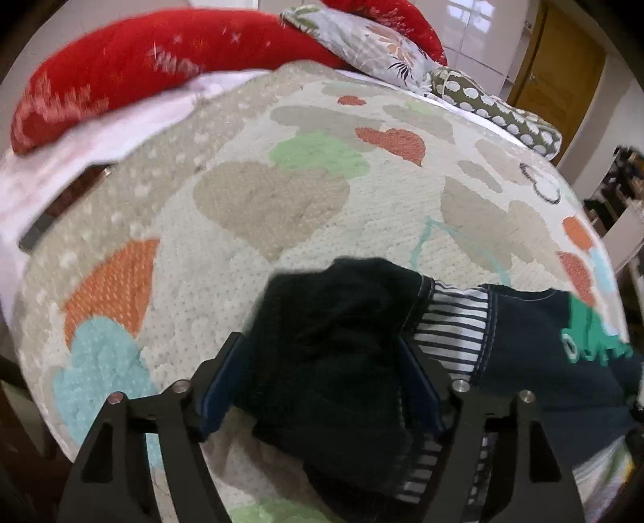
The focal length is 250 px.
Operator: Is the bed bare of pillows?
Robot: No, it has several.
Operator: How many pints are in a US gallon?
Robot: There are eight pints in a US gallon.
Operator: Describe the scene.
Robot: A bed is covered with a pale quilt decorated with colourful hearts, with red and patterned pillows at the far end. Dark clothing with striped sections and a green animal-like design lies on the quilt, and black gripper parts reach in from the bottom. A brown door is visible in the background.
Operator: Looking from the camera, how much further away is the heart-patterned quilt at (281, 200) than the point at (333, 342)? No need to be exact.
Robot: about 3 in
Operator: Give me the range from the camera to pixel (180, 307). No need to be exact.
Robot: about 5 in
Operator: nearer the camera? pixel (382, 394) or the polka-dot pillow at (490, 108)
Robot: pixel (382, 394)
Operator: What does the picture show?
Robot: It shows black gripper jaws over dark clothing on a bed with a heart-patterned quilt and several pillows.
